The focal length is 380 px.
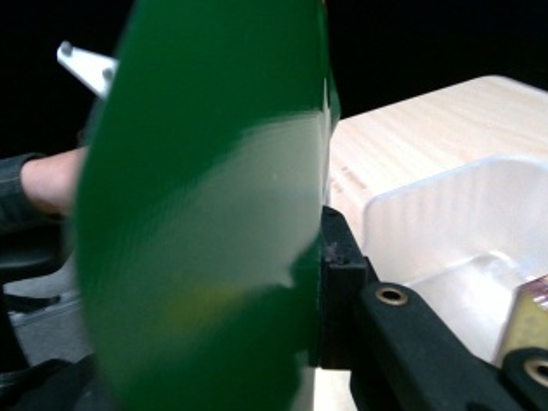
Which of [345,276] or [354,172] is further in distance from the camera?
[354,172]

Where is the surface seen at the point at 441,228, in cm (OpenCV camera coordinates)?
(12.9, 1.7, 29.3)

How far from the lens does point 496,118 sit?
0.494m

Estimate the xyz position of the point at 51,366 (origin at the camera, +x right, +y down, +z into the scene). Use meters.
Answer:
(-0.251, 0.181, 0.416)

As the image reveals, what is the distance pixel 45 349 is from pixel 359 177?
3.729 ft

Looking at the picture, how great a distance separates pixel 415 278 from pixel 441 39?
1.039 metres

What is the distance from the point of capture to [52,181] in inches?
11.84

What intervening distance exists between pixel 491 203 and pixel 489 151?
18.0 cm

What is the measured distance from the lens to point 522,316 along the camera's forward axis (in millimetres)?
152

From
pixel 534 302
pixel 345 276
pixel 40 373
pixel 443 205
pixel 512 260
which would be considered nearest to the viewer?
pixel 345 276

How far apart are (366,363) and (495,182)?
258 mm

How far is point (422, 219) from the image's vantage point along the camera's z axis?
0.926 feet

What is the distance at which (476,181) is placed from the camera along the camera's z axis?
0.279 meters

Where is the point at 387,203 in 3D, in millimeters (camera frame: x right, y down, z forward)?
(79, -1, 264)

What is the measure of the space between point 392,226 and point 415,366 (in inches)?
9.06

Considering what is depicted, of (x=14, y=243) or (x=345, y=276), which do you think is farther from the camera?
(x=14, y=243)

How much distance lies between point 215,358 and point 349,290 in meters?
0.032

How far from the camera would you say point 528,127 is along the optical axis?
1.524 feet

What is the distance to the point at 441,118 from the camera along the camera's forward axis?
518mm

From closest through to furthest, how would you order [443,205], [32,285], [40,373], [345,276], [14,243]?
[345,276] < [443,205] < [14,243] < [40,373] < [32,285]

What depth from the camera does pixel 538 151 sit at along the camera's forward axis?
424 mm

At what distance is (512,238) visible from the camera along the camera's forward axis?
0.301 meters

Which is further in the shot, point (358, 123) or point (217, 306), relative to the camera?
point (358, 123)
